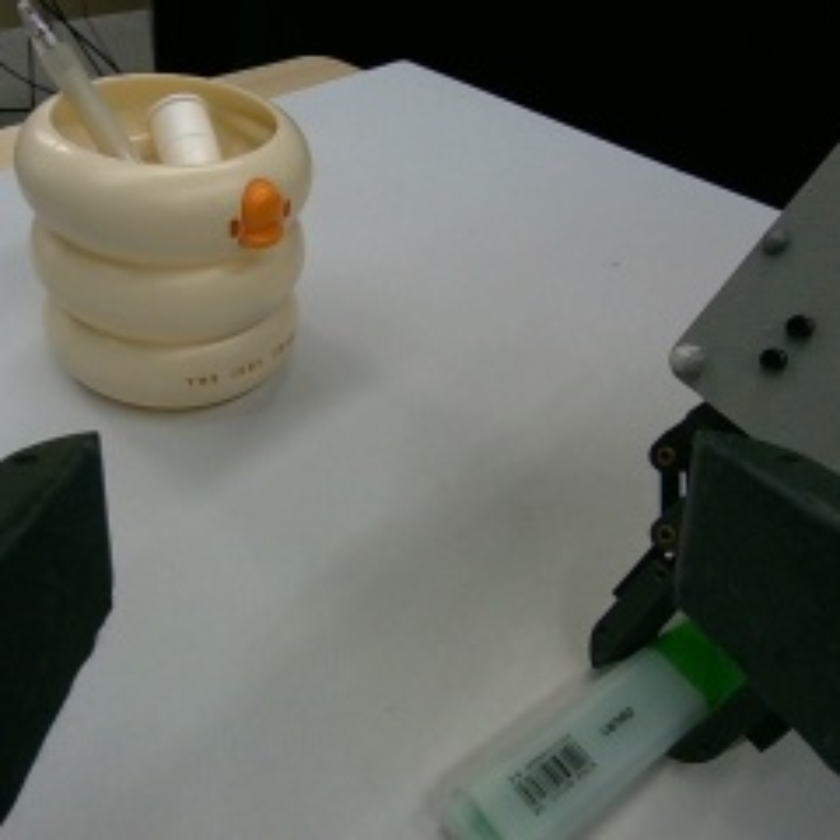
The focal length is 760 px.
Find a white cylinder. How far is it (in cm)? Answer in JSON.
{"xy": [187, 124], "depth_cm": 28.8}
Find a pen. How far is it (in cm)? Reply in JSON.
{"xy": [68, 82], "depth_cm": 26.3}
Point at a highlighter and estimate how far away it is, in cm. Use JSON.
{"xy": [575, 764], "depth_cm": 19.6}
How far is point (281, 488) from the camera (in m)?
0.275
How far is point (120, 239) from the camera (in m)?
0.240
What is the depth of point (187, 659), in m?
0.223
